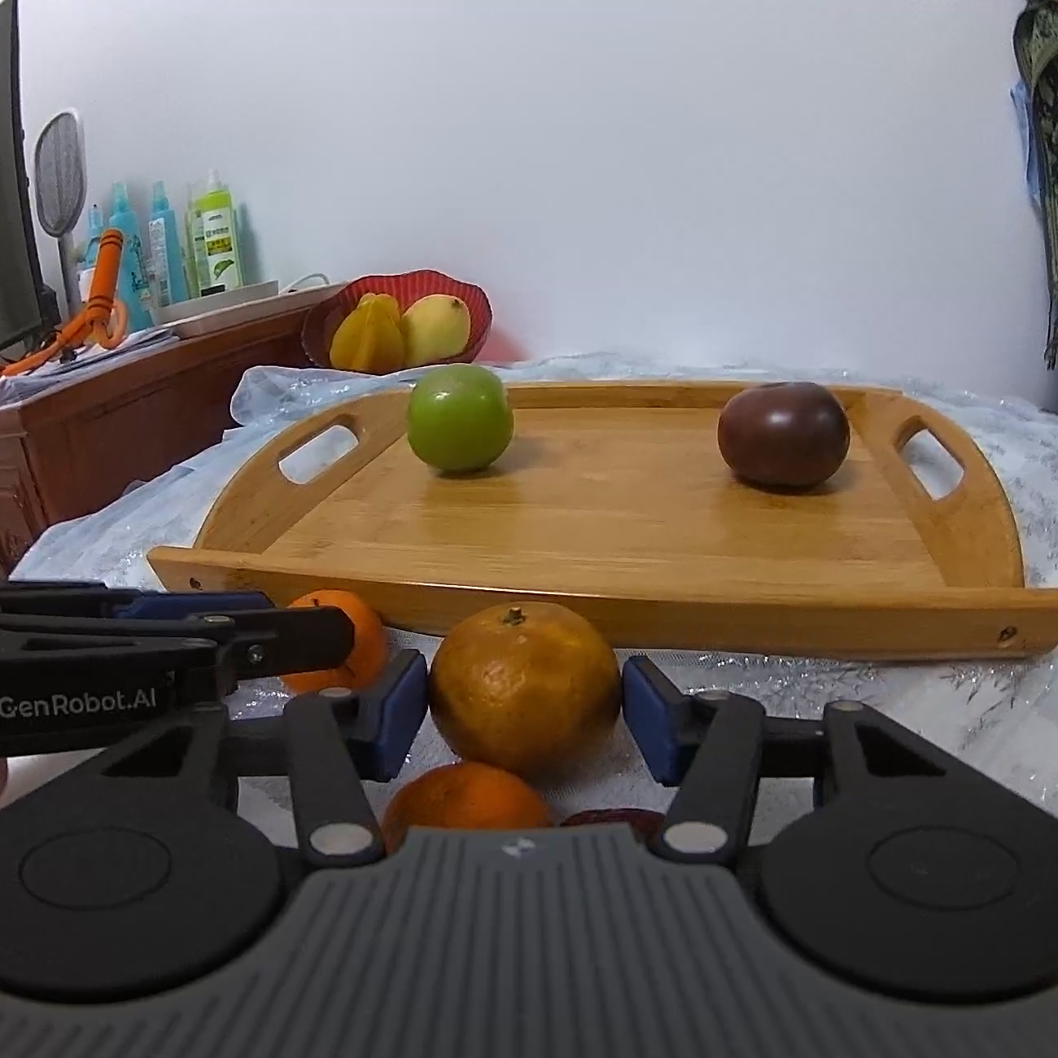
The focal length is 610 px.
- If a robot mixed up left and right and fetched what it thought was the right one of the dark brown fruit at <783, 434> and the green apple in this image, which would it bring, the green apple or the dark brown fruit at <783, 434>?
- the green apple
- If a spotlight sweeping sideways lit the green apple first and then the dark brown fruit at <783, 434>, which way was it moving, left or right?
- right
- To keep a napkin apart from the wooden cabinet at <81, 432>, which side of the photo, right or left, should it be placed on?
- right
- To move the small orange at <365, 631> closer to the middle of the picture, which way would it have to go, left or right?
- right
